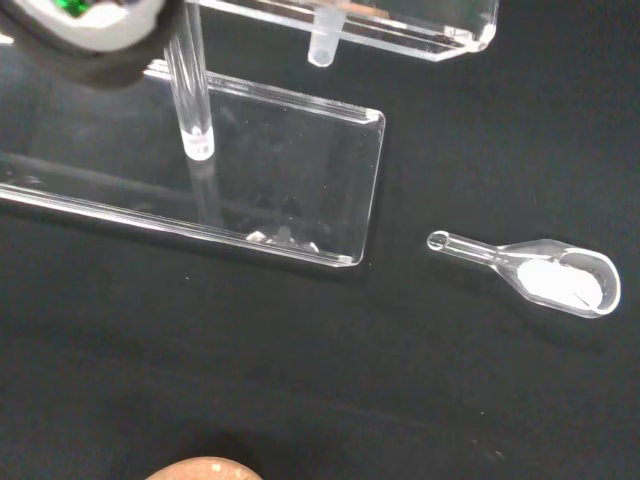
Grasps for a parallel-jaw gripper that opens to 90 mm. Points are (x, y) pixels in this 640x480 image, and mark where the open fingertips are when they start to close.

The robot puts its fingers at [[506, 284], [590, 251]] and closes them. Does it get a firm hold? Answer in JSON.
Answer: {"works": false, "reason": "slips"}

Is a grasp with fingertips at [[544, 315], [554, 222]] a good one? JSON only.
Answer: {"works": true}

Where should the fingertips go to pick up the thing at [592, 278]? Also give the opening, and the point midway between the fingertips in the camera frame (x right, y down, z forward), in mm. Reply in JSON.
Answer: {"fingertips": [[536, 310], [573, 231]], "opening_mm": 54, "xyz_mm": [129, 16, 343]}

